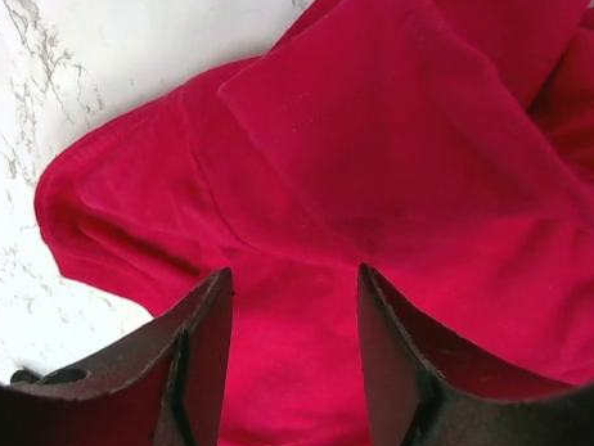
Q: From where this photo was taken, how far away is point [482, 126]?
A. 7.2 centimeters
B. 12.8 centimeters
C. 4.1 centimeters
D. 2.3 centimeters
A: B
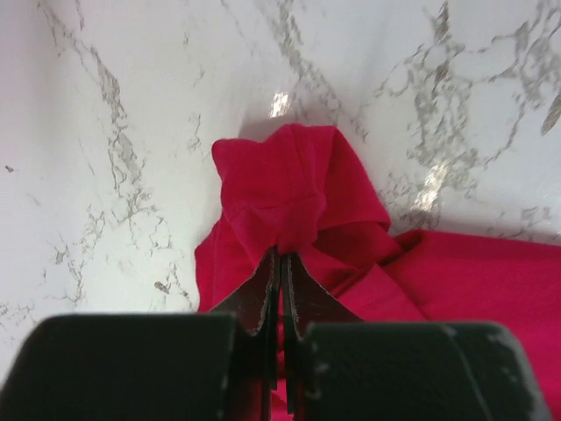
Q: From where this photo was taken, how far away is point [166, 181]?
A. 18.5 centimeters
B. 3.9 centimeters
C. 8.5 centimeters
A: A
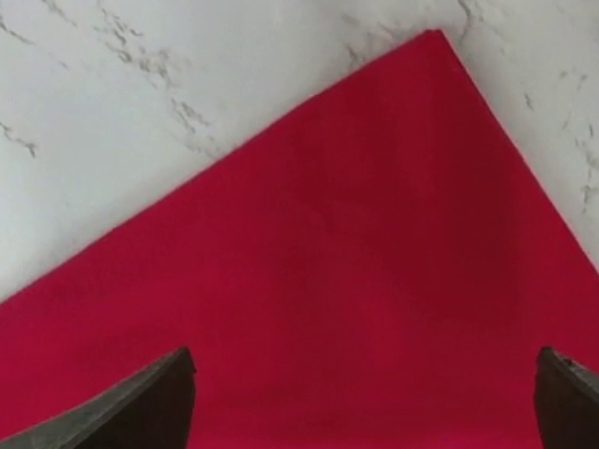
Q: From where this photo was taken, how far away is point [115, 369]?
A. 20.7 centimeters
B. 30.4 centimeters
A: A
